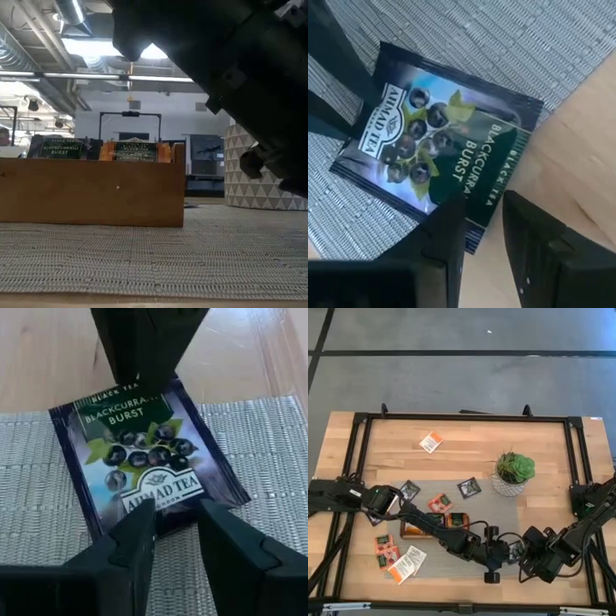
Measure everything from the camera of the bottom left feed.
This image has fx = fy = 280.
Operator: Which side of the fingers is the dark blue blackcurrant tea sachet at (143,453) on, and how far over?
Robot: left: 11 millimetres
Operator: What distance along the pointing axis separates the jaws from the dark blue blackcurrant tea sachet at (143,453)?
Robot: ~18 millimetres
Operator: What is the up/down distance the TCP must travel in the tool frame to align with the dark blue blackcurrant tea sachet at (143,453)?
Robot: up: 19 millimetres
